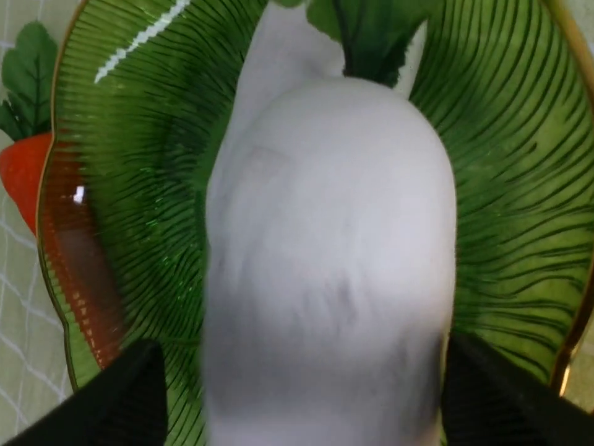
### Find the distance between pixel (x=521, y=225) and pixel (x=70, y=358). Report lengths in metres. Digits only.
0.211

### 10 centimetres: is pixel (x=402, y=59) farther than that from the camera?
yes

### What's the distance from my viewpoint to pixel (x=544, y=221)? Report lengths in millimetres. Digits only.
155

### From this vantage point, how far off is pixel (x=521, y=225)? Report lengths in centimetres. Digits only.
16.0

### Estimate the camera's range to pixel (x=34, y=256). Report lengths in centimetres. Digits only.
37.2

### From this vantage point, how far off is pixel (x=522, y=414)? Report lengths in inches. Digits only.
3.3

